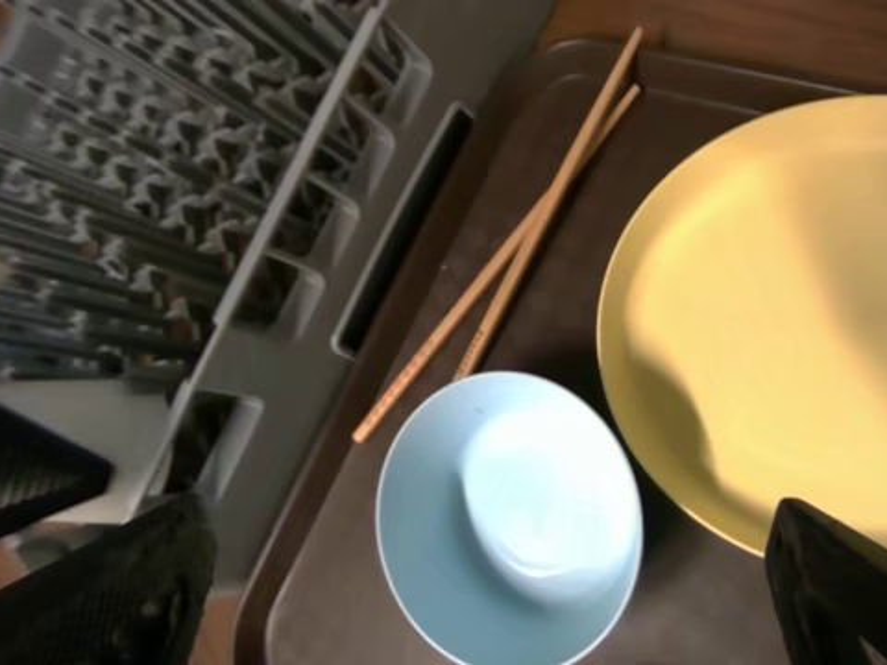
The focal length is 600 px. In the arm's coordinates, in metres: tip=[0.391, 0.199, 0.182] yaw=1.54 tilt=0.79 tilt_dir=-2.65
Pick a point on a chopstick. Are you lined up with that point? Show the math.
Chopstick: pixel (498, 261)
Where the gripper would land if it went straight down: (671, 507)
Gap right in the picture ~ -0.083 m
Gap up in the picture ~ 0.121 m
Picture right, in the arm's axes = (cos(yaw), sin(yaw)) = (cos(1.54), sin(1.54)) = (0.031, 1.000)
Picture up, in the arm's axes = (-sin(yaw), cos(yaw)) = (-1.000, 0.031)
Move = gap right * picture right + gap up * picture up = -0.083 * (0.031, 1.000) + 0.121 * (-1.000, 0.031) = (-0.124, -0.079) m
Target = tip + move = (0.391, 0.199) + (-0.124, -0.079) = (0.267, 0.120) m
Length of the move = sqrt((-0.124)**2 + (-0.079)**2) = 0.147 m
Lined up (within 0.02 m)? 0.147 >= 0.02, so no
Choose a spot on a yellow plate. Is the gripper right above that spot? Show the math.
Yellow plate: pixel (839, 305)
Where the gripper would land if it went straight down: (671, 507)
Gap right in the picture ~ 0.068 m
Gap up in the picture ~ 0.078 m
Picture right, in the arm's axes = (cos(yaw), sin(yaw)) = (cos(1.54), sin(1.54)) = (0.031, 1.000)
Picture up, in the arm's axes = (-sin(yaw), cos(yaw)) = (-1.000, 0.031)
Move = gap right * picture right + gap up * picture up = 0.068 * (0.031, 1.000) + 0.078 * (-1.000, 0.031) = (-0.076, 0.070) m
Target = tip + move = (0.391, 0.199) + (-0.076, 0.070) = (0.315, 0.269) m
Length of the move = sqrt((-0.076)**2 + 0.070**2) = 0.103 m
Lined up (within 0.02 m)? 0.103 >= 0.02, so no
